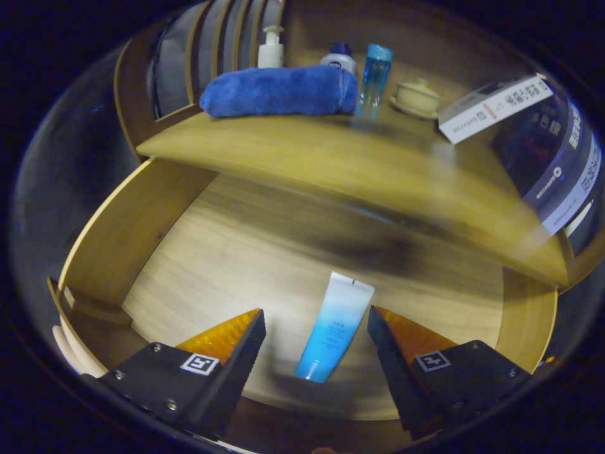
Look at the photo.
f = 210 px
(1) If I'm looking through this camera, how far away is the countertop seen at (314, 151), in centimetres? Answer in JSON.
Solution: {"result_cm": 14.0}
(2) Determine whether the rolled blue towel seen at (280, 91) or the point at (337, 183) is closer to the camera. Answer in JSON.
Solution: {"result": "point at (337, 183)"}
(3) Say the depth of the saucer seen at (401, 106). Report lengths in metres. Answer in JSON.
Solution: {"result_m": 0.235}
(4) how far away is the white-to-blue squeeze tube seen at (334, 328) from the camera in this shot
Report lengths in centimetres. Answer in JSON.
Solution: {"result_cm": 14.4}
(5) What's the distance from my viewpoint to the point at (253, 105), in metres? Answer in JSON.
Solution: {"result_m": 0.167}
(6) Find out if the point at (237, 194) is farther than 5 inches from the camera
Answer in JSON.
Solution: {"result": true}
